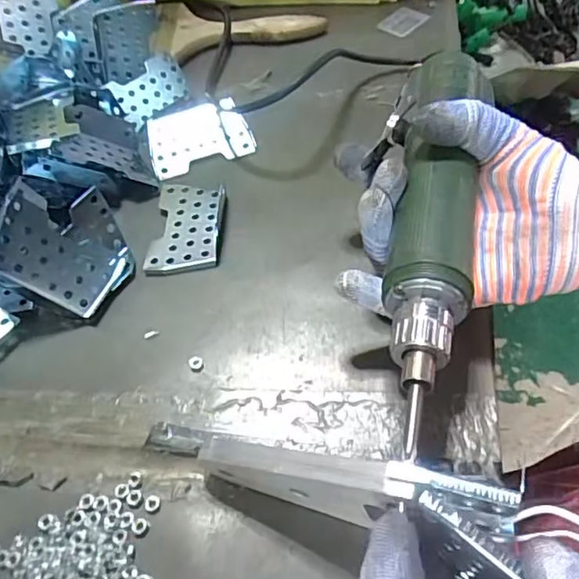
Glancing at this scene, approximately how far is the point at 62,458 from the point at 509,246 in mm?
244

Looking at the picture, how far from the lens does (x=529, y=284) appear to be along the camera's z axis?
0.267 meters

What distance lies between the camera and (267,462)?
230 mm

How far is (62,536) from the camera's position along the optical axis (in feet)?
0.847

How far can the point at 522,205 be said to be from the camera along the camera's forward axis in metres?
0.281

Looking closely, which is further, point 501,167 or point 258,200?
point 258,200

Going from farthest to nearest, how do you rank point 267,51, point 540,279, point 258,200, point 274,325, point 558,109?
point 558,109
point 267,51
point 258,200
point 274,325
point 540,279

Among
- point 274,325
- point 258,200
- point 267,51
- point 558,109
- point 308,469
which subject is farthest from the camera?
point 558,109

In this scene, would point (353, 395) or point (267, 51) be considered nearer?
point (353, 395)

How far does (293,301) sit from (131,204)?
14.1 centimetres

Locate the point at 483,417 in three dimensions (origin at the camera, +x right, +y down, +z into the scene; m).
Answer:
(0.096, 0.063, 0.280)

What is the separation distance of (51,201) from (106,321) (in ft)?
0.317

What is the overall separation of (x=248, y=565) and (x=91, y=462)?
92 mm

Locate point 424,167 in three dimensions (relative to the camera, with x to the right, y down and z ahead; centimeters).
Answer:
(6.7, -6.0, 27.9)

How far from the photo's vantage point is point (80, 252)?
33.1 cm

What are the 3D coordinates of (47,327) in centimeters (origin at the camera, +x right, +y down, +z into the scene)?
(-14.2, 2.2, 33.2)

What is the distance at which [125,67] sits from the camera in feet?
1.426

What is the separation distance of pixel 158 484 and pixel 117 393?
0.057 m

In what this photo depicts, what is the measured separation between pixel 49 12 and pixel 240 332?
0.302m

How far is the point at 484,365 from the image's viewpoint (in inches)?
11.60

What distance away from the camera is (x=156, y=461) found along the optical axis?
0.277m

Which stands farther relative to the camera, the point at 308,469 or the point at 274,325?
the point at 274,325

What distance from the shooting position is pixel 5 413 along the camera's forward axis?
301 mm
